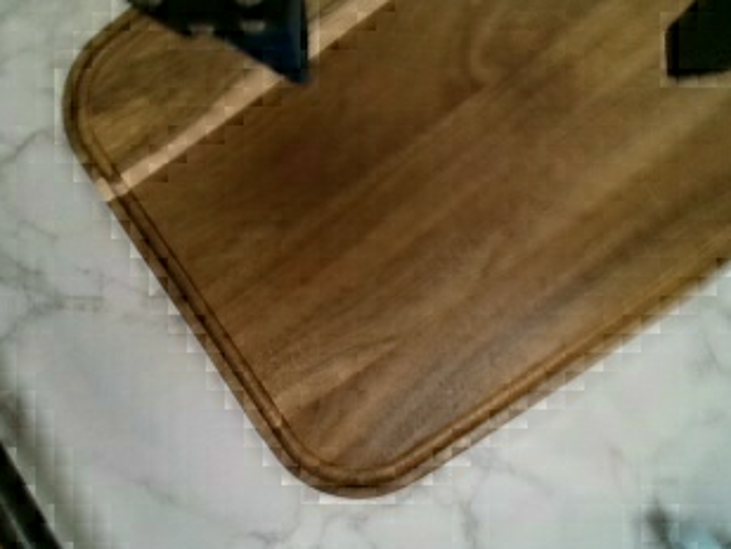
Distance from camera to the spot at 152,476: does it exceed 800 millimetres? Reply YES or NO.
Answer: NO.
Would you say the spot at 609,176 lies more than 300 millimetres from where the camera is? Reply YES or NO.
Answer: YES.
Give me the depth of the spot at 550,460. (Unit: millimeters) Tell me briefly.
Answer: Somewhere near 400 millimetres.
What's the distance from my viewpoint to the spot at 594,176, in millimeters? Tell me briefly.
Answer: That's 400 millimetres.
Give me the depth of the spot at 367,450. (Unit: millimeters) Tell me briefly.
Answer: Depth: 390 millimetres.
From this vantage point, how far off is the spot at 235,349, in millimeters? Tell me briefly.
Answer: Around 403 millimetres.
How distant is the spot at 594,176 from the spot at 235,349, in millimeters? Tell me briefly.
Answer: Just about 218 millimetres.
